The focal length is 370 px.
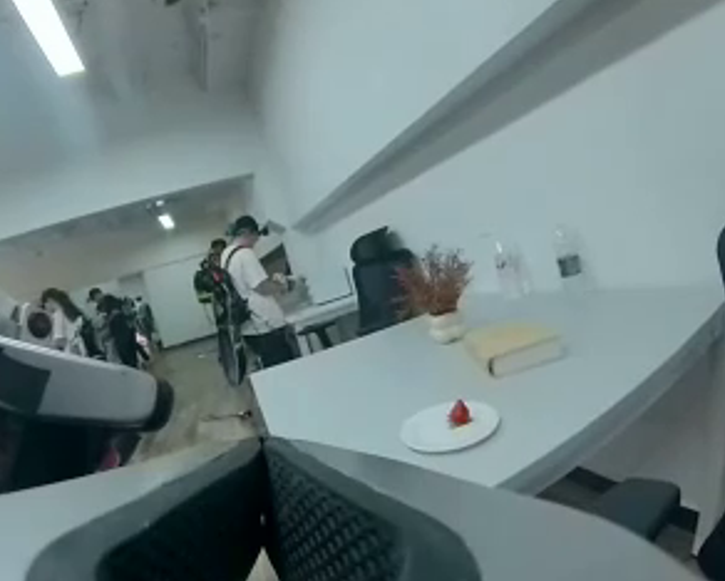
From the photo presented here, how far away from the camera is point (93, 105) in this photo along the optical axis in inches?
108.82

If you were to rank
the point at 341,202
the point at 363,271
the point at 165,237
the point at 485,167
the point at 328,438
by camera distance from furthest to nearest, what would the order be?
1. the point at 165,237
2. the point at 341,202
3. the point at 363,271
4. the point at 485,167
5. the point at 328,438

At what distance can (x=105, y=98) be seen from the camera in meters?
2.81

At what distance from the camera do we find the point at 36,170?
2.56 m

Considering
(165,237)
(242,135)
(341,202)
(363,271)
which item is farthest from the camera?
(165,237)

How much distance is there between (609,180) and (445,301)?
56.0cm

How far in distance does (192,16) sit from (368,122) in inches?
77.08

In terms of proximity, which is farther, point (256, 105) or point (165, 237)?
point (165, 237)

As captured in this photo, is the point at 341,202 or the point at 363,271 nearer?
the point at 363,271

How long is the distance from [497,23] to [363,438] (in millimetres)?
1073

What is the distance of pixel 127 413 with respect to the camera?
138mm

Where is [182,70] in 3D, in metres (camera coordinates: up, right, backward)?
(2.125, -1.643, -2.967)

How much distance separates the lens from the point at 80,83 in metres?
2.49

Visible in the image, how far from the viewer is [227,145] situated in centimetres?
332.4

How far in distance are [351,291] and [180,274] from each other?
2.60 meters

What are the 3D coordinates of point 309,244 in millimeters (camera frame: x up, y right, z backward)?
(429, -490, -3479)

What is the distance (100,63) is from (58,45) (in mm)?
962

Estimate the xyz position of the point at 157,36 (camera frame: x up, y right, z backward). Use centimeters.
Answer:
(207.6, -156.2, -233.9)

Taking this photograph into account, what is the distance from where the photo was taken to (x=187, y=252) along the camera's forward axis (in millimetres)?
4341

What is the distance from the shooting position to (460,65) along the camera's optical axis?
3.556 feet

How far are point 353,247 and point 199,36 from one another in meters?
2.22

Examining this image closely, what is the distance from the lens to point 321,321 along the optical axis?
2461 millimetres

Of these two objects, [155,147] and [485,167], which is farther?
[155,147]
